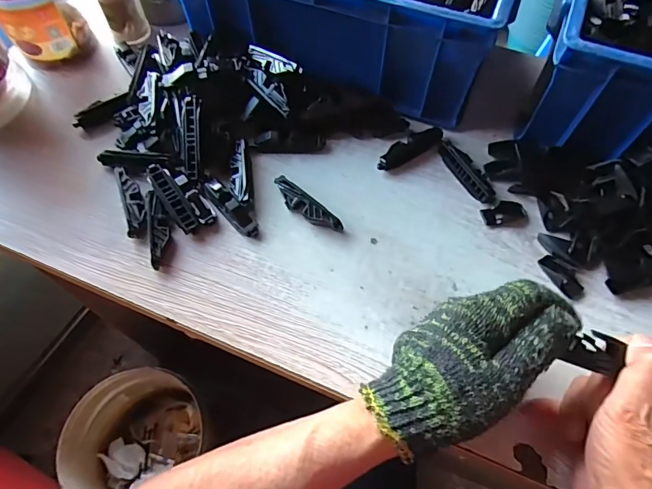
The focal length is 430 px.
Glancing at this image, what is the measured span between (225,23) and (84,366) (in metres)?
0.933

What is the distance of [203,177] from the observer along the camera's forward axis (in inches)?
16.48

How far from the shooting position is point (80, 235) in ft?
1.343

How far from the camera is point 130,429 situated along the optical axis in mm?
954

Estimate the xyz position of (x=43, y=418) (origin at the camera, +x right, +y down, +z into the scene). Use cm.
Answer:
(-66.1, 40.8, 100.4)

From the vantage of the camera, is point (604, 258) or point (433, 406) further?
point (604, 258)

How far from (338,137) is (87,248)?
0.268 m

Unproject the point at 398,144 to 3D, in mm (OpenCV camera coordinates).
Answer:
(75, -103, 440)

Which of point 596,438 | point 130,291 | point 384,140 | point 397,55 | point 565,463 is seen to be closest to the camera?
point 596,438

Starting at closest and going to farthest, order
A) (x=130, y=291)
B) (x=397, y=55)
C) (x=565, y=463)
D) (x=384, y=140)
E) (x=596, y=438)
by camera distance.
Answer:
1. (x=596, y=438)
2. (x=565, y=463)
3. (x=130, y=291)
4. (x=397, y=55)
5. (x=384, y=140)

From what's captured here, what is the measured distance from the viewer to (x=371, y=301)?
14.64 inches

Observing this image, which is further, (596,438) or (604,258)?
(604,258)

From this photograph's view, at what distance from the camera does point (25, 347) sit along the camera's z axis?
4.025 feet

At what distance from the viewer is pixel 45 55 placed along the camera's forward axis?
491mm

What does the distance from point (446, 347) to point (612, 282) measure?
0.200 m

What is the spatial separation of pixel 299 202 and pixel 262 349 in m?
0.140

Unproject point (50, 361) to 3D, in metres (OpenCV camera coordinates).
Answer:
(-0.655, 0.277, 1.017)

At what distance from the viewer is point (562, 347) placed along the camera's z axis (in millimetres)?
266

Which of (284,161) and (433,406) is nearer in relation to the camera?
(433,406)

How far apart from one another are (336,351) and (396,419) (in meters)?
0.096

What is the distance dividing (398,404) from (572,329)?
0.390 ft

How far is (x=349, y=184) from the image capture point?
429 millimetres

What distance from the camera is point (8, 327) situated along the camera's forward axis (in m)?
1.173
